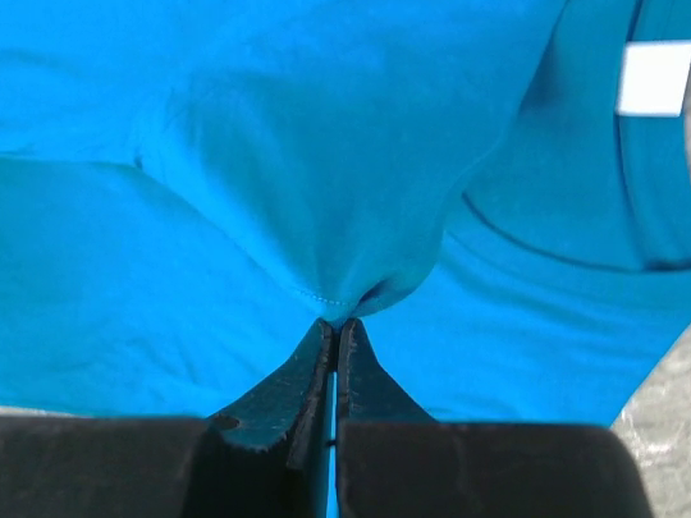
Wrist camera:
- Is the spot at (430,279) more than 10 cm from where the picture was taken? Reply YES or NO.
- YES
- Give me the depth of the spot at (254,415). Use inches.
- Approx. 3.1 in
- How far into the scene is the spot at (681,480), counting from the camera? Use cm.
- Approx. 25.8 cm
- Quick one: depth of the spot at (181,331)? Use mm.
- Approx. 352 mm
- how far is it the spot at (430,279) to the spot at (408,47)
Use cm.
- Approx. 11.5 cm
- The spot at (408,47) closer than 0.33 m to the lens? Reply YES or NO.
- YES
